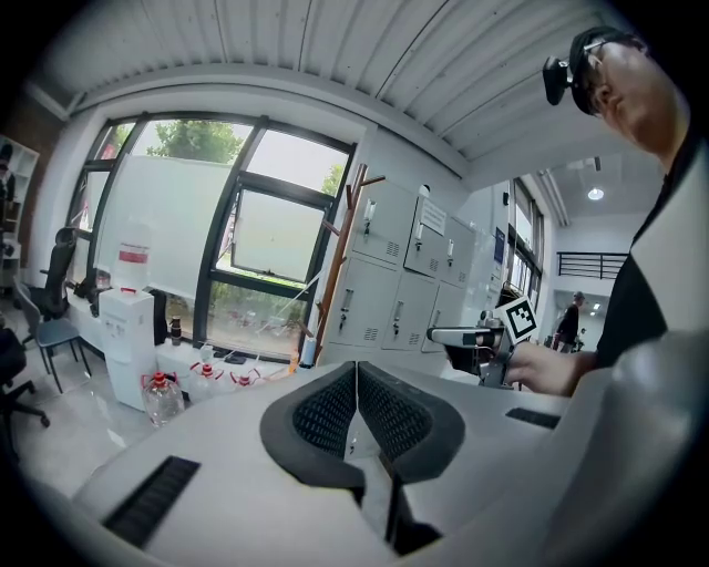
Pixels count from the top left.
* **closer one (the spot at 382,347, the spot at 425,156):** The spot at 382,347
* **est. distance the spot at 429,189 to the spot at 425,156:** 921mm
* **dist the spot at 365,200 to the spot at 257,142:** 1406mm
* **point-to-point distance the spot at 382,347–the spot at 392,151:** 1663mm
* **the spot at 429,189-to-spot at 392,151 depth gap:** 369mm
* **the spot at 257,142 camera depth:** 1172mm
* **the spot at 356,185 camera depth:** 585mm
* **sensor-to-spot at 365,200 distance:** 778mm
